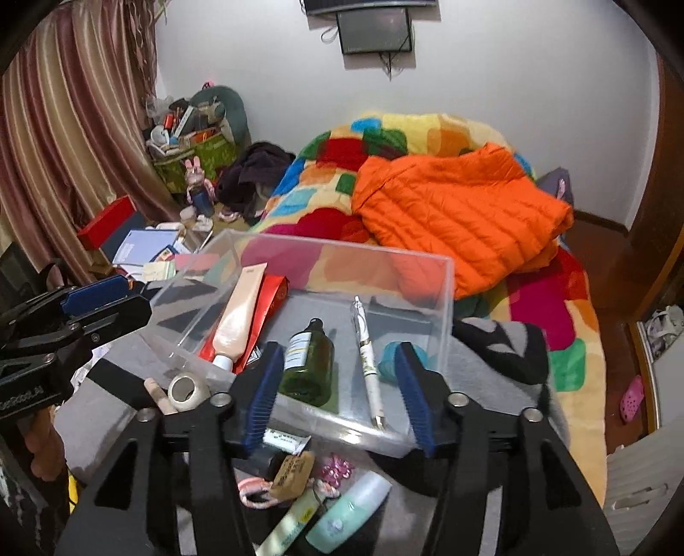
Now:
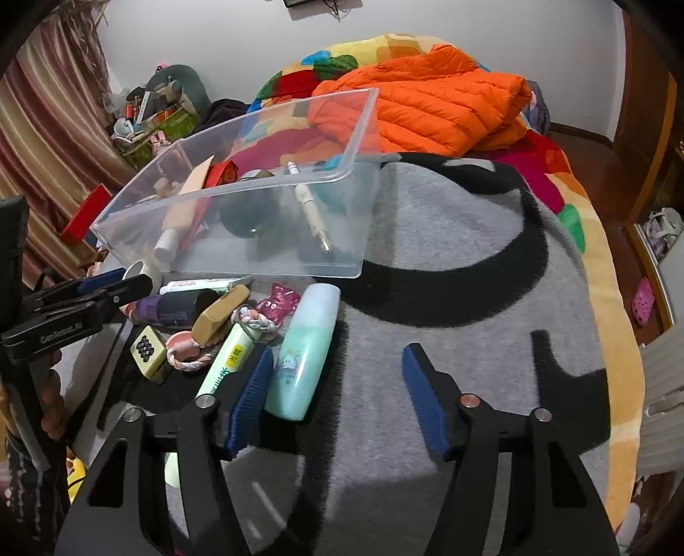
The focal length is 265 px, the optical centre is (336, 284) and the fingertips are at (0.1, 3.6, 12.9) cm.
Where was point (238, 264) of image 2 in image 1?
[297, 421]
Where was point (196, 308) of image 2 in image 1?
[269, 468]
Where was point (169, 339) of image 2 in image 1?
[241, 482]
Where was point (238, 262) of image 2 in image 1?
[298, 419]
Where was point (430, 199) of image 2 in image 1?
[467, 387]
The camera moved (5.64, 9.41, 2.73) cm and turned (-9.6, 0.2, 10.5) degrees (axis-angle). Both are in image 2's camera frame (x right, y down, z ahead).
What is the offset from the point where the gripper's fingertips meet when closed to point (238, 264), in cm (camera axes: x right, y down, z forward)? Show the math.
Same point in image 1: (297, 421)
Lens distortion: too large to triangulate
Depth by eye ≈ 16.9 cm
Right of the camera ≈ -6.6 cm
Down from the camera ≈ -1.3 cm
From the fingertips = (right, down, depth) − fingertips = (-6.6, -1.3, 16.9) − (0.1, 3.6, 12.9) = (-6.7, -4.9, 4.0) cm
Between the fingers? no
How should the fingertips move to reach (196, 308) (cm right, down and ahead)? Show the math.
Same point in image 1: (269, 468)
Lens distortion: too large to triangulate
Depth by eye ≈ 13.8 cm
Right of the camera ≈ -8.1 cm
Down from the camera ≈ 1.4 cm
From the fingertips = (right, down, depth) − fingertips = (-8.1, 1.4, 13.8) − (0.1, 3.6, 12.9) = (-8.2, -2.2, 0.9) cm
Between the fingers? no
